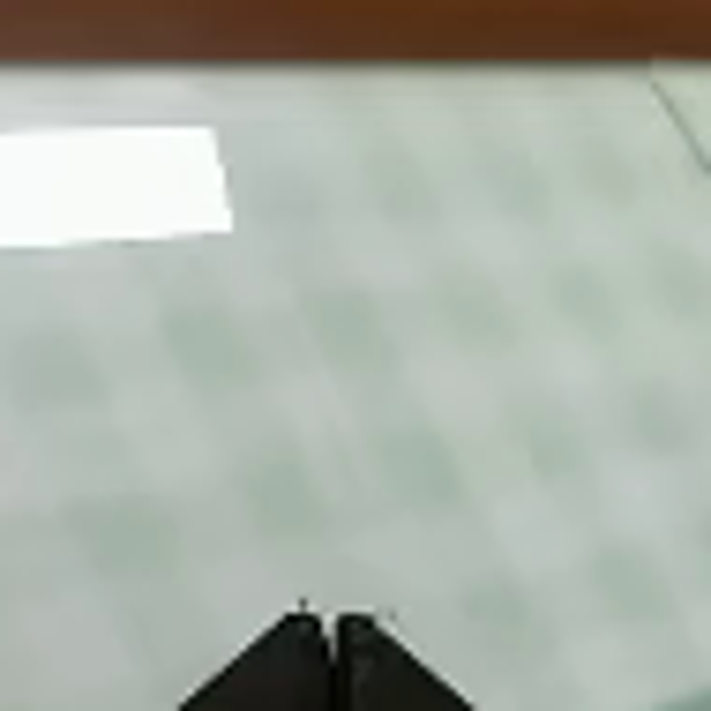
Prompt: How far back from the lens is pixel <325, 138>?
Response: By my estimate, pixel <325, 138> is 85.7 cm from the camera.

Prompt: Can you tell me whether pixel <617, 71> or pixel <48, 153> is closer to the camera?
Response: For pixel <617, 71> versus pixel <48, 153>, closer to the camera is pixel <48, 153>.

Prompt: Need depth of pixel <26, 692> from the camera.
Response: From where the picture was taken, pixel <26, 692> is about 60.5 cm away.

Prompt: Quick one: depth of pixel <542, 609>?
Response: Pixel <542, 609> is at a depth of 75.1 cm.

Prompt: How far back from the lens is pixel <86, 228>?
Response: From the lens, pixel <86, 228> is about 74.2 cm away.

